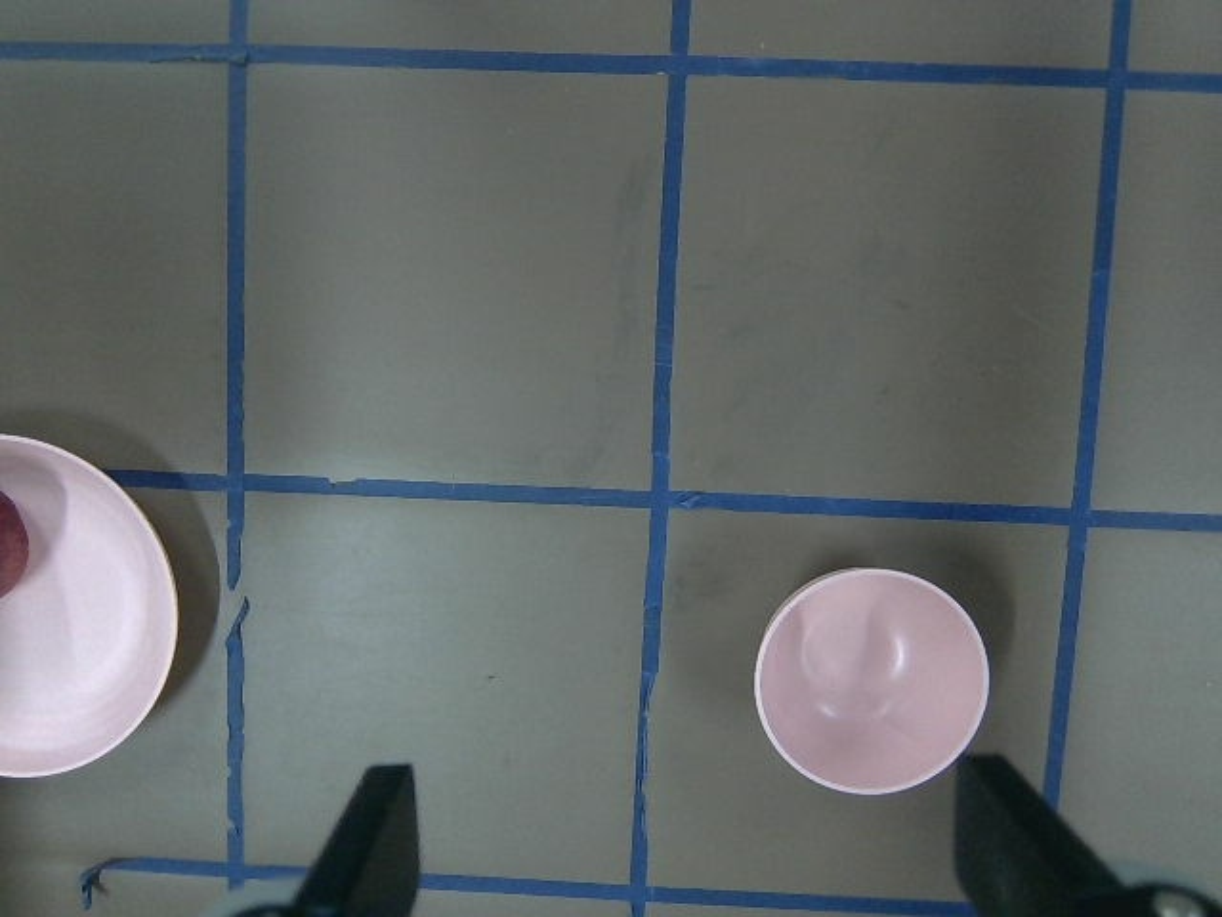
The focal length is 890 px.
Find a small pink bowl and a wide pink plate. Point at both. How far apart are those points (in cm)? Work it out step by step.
Small pink bowl: at (871, 667), depth ~ 51.0 cm
Wide pink plate: at (90, 612), depth ~ 51.7 cm
Offset in the image plane ~ 45.5 cm
Depth offset = 51.7 - 51.0 = 0.7 cm
Straight-line distance = sqrt(offset in the image plane**2 + depth offset**2) = sqrt(45.5**2 + 0.7**2) = 45.5 cm
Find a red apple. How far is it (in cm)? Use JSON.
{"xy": [14, 539], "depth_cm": 48.6}
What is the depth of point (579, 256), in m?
0.490
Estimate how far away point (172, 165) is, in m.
0.491
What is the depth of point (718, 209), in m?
0.485
